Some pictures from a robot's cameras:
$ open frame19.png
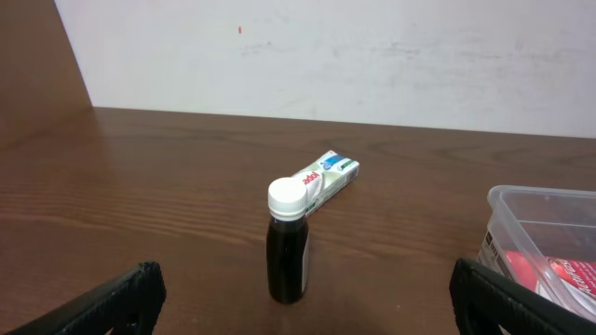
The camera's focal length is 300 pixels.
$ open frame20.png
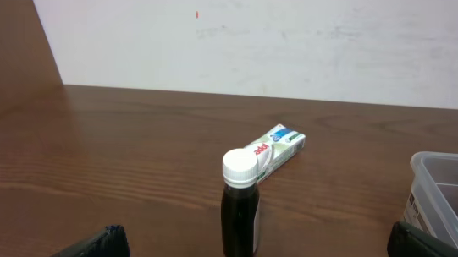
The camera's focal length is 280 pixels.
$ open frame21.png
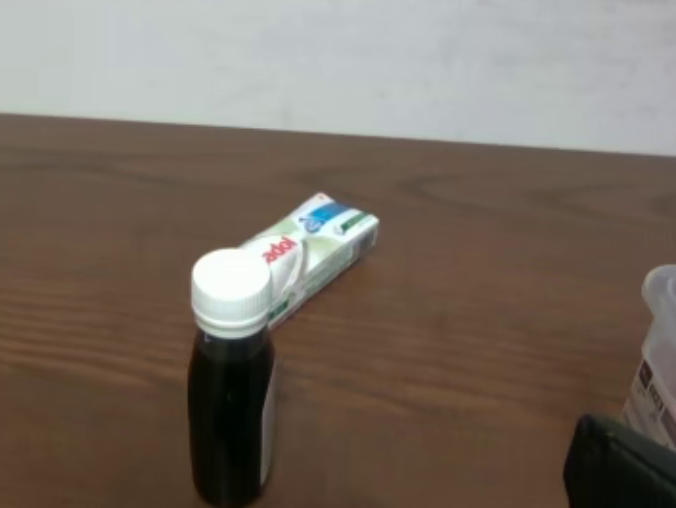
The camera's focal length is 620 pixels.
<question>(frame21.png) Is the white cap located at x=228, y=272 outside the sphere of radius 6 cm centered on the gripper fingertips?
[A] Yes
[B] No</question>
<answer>[A]</answer>
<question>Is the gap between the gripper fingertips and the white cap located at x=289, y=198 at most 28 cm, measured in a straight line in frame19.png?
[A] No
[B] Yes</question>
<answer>[B]</answer>
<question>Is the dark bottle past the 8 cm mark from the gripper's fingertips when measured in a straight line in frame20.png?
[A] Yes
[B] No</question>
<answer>[A]</answer>
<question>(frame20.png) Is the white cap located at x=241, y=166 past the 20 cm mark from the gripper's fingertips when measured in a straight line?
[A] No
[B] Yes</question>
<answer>[A]</answer>
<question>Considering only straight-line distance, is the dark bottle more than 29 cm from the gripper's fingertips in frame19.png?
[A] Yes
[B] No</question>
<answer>[B]</answer>
